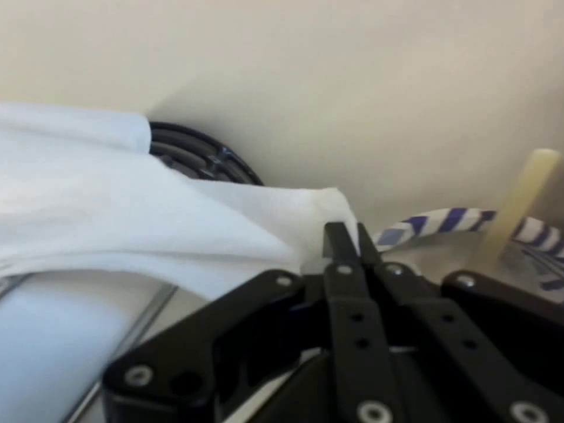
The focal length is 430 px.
Operator: Which is further off, the point at x=252, y=82 or the pale stick at pixel x=520, y=200?
Robot: The point at x=252, y=82 is the more distant one.
Operator: Which is the more distant of the point at x=349, y=369 and the point at x=490, y=60?
Robot: I think the point at x=490, y=60.
Operator: How far from the pale stick at pixel x=520, y=200 is the point at x=490, y=60?
Robot: That's roughly 7.4 centimeters.
Operator: distance from camera to the point at x=137, y=98?
Robot: Roughly 27.0 centimeters from the viewpoint.
Operator: How far does the point at x=343, y=188 sit from the point at x=252, y=82?
Robot: Around 8.4 centimeters, point to point.
